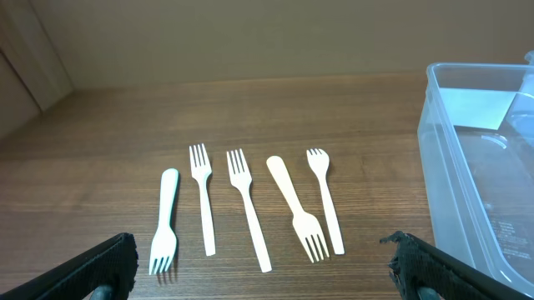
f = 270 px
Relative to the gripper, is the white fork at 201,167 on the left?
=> yes
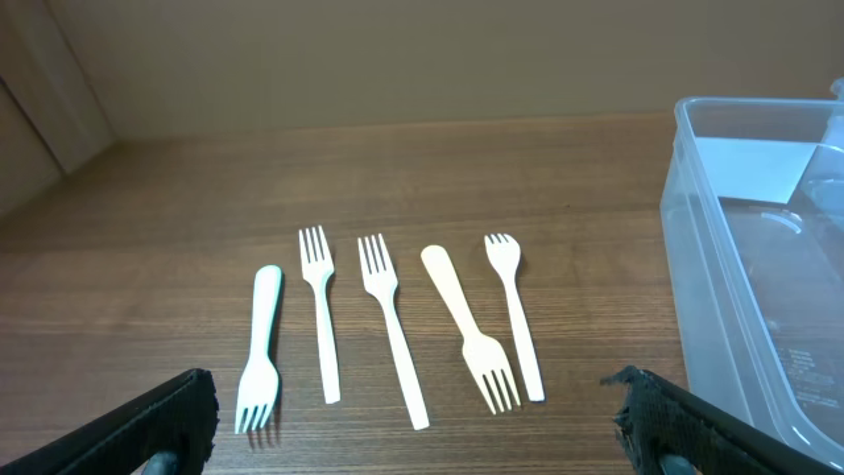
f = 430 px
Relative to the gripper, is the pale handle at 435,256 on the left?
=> no
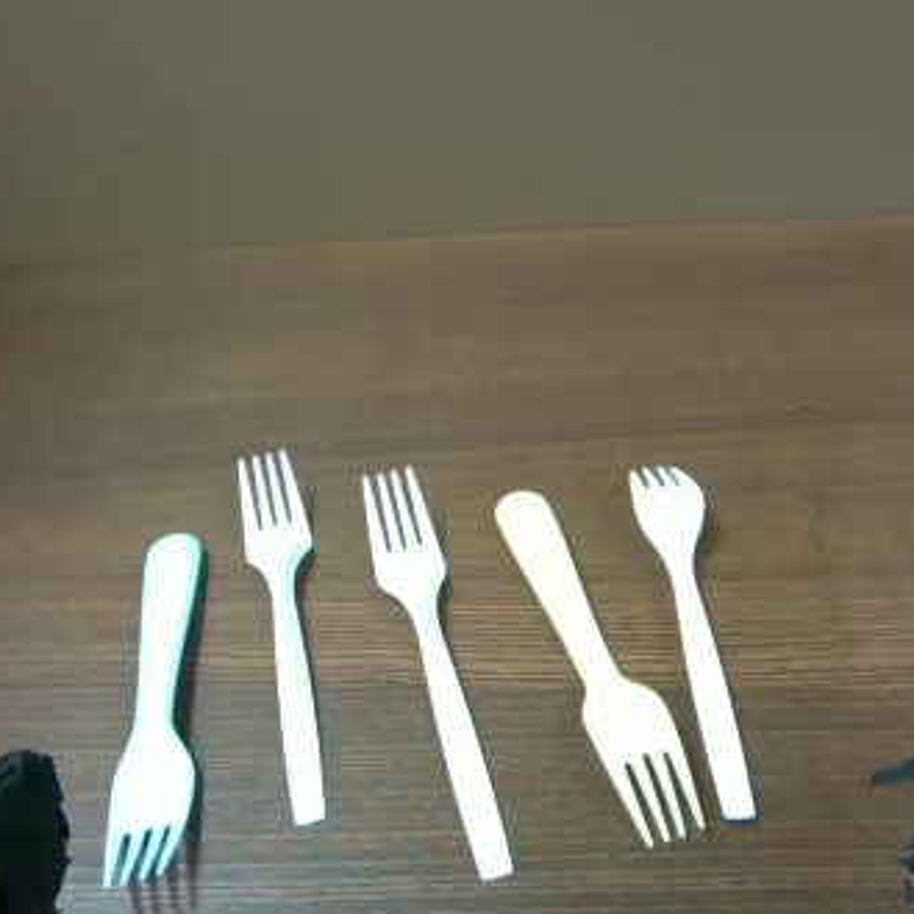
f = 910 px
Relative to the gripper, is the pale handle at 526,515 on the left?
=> no
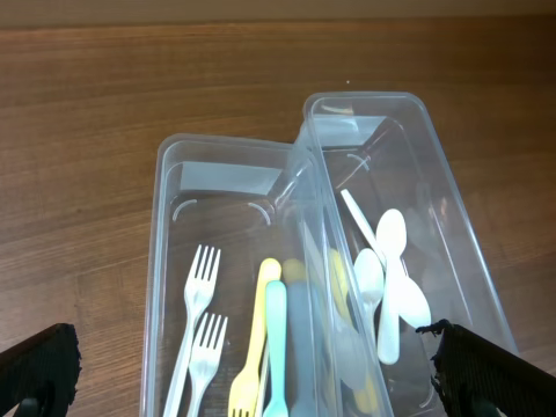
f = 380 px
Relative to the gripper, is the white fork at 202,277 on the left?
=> yes
